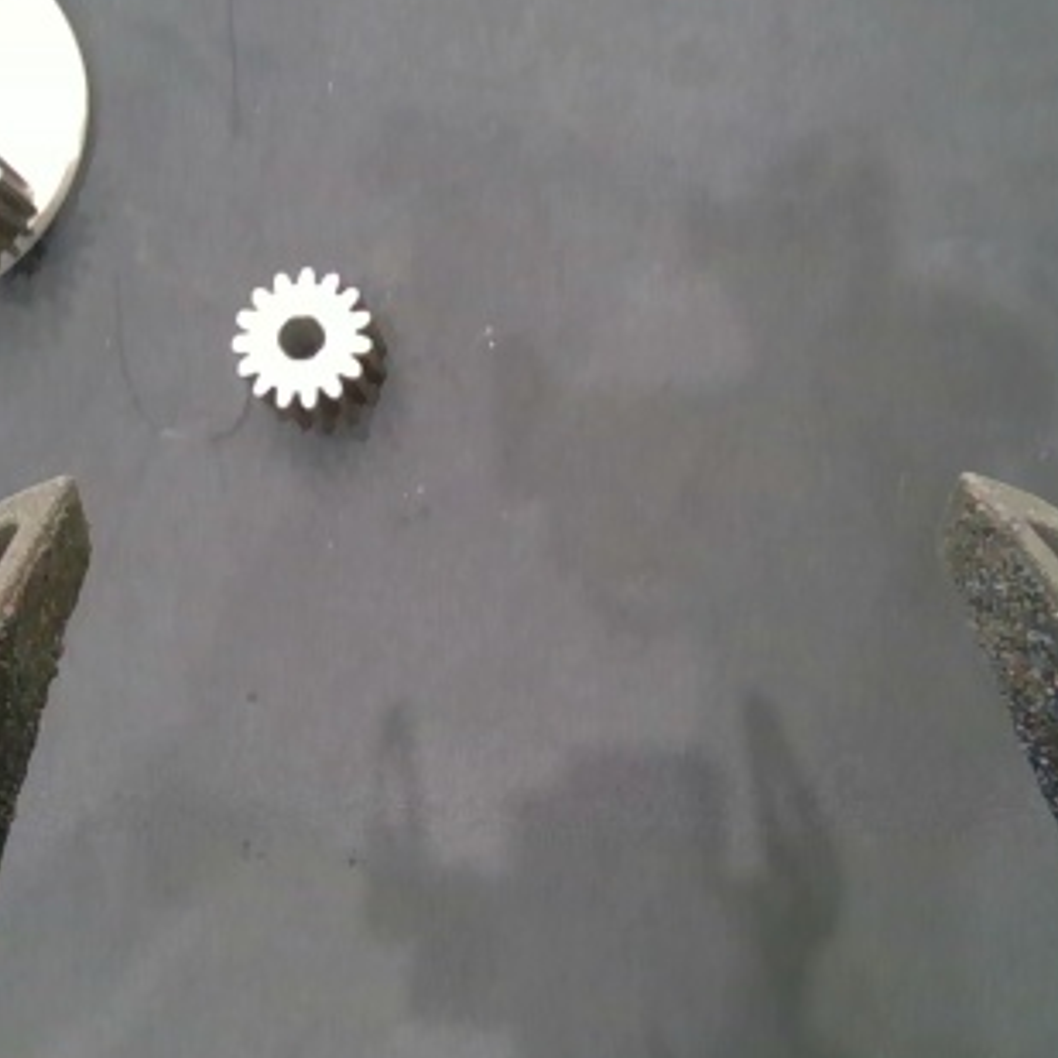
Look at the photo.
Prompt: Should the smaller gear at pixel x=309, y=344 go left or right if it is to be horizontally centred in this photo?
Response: right

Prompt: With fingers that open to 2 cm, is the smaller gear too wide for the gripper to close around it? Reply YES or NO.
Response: YES

